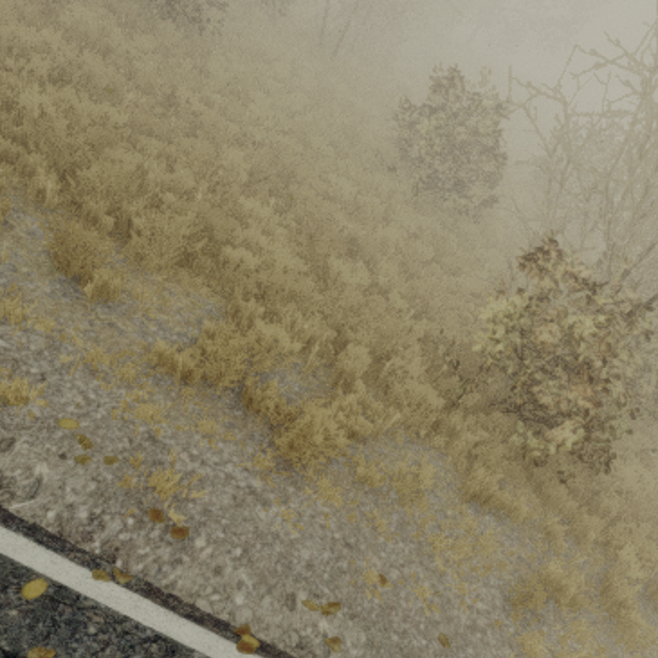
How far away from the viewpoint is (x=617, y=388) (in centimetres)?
647

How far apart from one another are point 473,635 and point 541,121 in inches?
1206

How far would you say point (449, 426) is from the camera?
275 inches

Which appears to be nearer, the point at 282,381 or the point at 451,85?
the point at 282,381

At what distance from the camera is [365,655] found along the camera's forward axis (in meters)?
4.43

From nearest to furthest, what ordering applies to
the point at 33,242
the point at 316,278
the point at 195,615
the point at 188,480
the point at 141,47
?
the point at 195,615, the point at 188,480, the point at 33,242, the point at 316,278, the point at 141,47

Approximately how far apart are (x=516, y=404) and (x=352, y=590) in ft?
12.0

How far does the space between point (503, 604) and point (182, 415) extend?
3701 mm

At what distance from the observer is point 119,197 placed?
7.36 m

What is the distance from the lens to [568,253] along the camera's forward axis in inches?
280

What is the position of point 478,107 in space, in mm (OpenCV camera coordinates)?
(3063, -4405, 11802)

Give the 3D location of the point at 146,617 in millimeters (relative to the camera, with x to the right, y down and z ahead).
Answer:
(-1209, 1950, 3848)

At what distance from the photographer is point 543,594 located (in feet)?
17.3

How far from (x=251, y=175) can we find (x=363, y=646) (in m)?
7.78

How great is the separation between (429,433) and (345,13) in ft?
47.2

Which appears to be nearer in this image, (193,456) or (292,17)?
(193,456)

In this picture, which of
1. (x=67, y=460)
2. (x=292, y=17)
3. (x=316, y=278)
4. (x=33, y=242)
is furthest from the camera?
(x=292, y=17)

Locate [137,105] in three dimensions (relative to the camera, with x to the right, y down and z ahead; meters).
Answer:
(-2.91, -3.43, 9.69)

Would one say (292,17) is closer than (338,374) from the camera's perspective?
No

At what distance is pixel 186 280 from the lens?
7123 mm

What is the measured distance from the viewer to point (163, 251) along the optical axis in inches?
278

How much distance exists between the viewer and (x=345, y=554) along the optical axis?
512 cm

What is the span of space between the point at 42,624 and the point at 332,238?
6542mm
